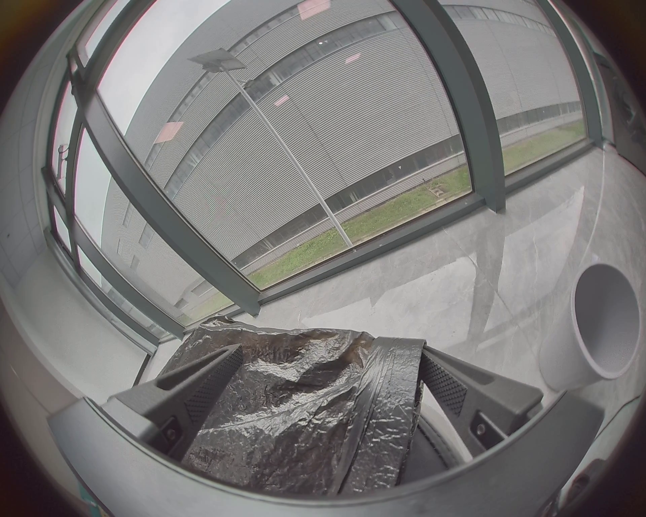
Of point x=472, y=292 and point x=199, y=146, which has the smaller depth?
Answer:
Point x=472, y=292.
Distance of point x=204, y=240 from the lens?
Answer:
778 millimetres.
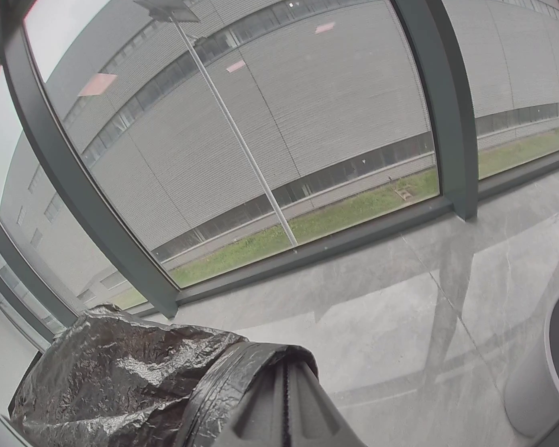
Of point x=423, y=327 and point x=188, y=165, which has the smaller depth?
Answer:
Point x=423, y=327.
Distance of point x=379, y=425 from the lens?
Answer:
286 millimetres.
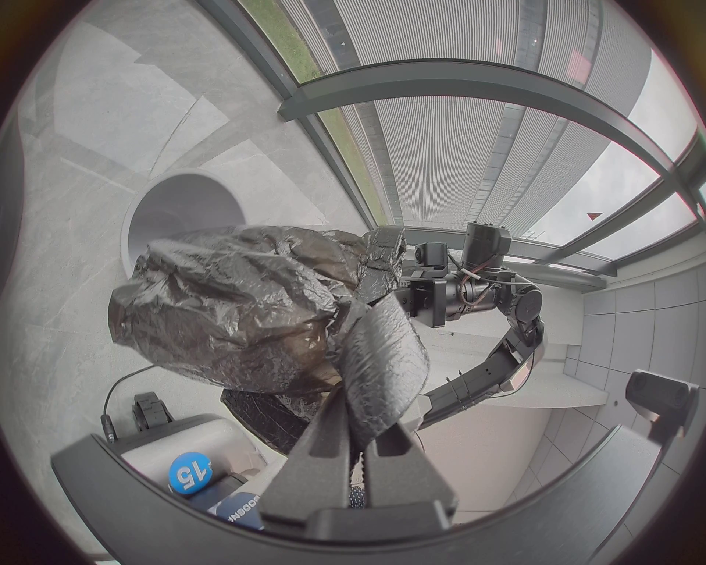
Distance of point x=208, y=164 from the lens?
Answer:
384 millimetres.
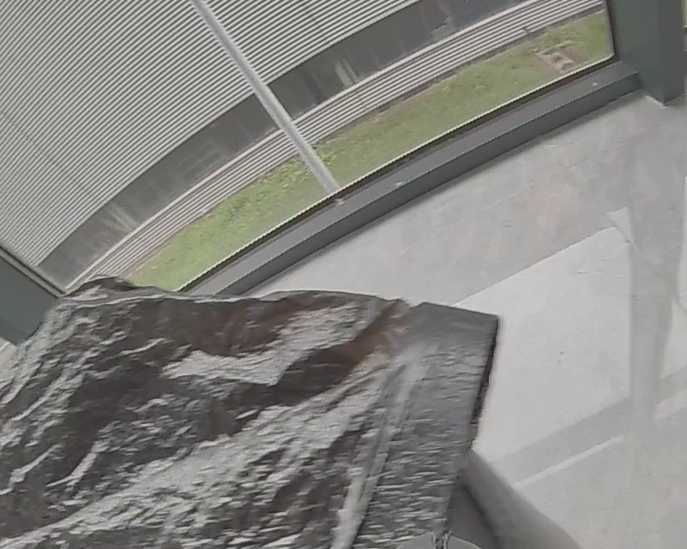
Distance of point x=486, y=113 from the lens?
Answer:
837 millimetres.
